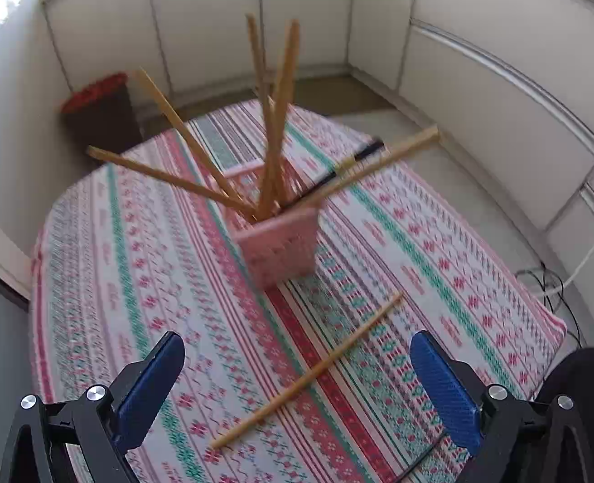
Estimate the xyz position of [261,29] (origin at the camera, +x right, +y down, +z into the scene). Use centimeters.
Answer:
(-14.2, -85.6, 88.3)

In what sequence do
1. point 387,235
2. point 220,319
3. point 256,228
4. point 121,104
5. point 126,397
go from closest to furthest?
point 126,397
point 256,228
point 220,319
point 387,235
point 121,104

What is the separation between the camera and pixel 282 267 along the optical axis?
265 millimetres

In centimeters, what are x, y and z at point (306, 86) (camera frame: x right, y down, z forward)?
(4.1, -69.5, 111.7)

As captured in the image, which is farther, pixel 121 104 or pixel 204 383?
pixel 121 104

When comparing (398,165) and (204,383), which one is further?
(398,165)

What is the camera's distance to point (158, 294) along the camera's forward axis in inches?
10.90

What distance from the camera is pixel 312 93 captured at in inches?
42.29

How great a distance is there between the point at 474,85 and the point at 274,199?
0.76 metres

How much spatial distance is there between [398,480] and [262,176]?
29.5 cm

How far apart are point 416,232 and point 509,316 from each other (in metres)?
0.16

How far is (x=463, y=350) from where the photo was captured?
0.773ft

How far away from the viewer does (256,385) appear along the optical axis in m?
0.23

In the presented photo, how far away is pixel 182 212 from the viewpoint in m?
0.34

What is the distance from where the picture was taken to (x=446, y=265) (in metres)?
0.29

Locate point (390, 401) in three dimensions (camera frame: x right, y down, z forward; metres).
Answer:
(0.085, 0.144, 0.213)

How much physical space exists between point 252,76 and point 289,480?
1293 mm

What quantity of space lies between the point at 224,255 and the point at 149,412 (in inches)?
9.51

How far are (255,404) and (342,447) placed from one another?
3.40 inches

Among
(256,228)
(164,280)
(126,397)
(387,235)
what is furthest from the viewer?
(387,235)

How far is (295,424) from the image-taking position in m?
0.20

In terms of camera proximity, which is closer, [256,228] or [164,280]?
[256,228]

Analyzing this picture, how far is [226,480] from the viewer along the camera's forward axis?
6.70 inches
